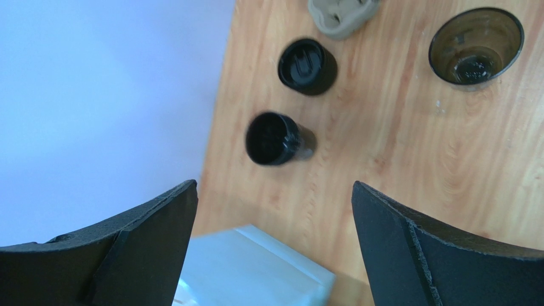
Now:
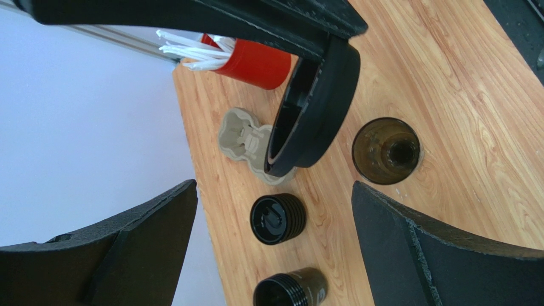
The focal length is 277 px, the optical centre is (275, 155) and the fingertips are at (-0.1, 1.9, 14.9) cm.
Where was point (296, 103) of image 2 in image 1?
out of view
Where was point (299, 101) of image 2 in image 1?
out of view
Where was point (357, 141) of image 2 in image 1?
[442, 32]
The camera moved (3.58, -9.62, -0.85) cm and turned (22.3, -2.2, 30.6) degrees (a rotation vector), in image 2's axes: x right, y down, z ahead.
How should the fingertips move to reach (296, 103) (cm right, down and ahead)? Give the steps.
Same point in image 1: out of view, so can't triangulate
Estimated depth ≈ 17.2 cm
Right of the camera = (x - centre x) * depth / focal length = (296 - 275) * 17.2 / 277 = 1.3 cm
Down from the camera = (y - centre y) * depth / focal length = (103 - 155) * 17.2 / 277 = -3.2 cm
Offset = (right, down, depth) - fingertips = (1.3, -3.2, 17.2) - (-0.1, 1.9, 14.9) = (1.4, -5.1, 2.3) cm
Would closing now pinch that exact spot? no
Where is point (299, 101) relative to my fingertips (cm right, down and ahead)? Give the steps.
Same point in image 1: out of view, so can't triangulate
Estimated depth ≈ 17.1 cm
Right of the camera = (x - centre x) * depth / focal length = (299 - 275) * 17.1 / 277 = 1.5 cm
Down from the camera = (y - centre y) * depth / focal length = (101 - 155) * 17.1 / 277 = -3.3 cm
Offset = (right, down, depth) - fingertips = (1.5, -3.3, 17.1) - (-0.1, 1.9, 14.9) = (1.6, -5.2, 2.2) cm
Would closing now pinch that exact spot? no
